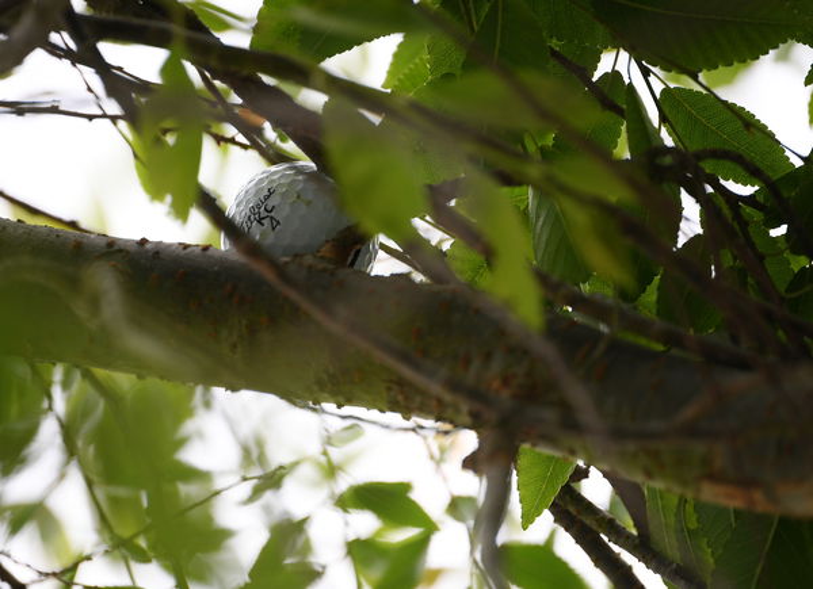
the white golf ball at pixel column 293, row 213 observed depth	422 millimetres.
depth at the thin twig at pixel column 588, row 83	442 millimetres.
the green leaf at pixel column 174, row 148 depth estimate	301 millimetres.
